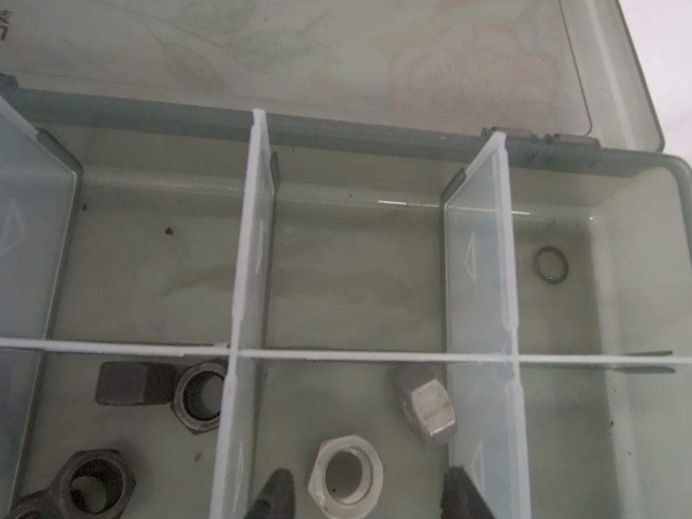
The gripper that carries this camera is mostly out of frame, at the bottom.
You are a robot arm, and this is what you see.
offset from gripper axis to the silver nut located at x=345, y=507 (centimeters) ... 1 to the left / 5 down
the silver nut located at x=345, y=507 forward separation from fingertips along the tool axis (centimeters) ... 3
